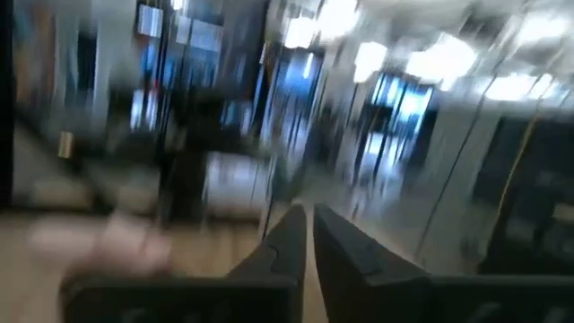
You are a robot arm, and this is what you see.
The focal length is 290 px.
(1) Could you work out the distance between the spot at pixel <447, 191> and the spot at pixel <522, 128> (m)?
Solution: ~0.91 meters
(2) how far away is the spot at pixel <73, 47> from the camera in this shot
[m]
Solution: ~2.33 meters
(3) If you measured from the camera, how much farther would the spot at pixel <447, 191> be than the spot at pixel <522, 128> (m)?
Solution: ~0.42 meters
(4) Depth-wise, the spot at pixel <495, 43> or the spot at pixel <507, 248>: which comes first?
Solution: The spot at pixel <507, 248>
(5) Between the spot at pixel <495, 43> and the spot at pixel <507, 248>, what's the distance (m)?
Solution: ~2.10 meters
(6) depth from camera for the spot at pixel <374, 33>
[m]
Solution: ~3.04 meters
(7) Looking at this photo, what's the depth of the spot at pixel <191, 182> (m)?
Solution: ~0.70 meters
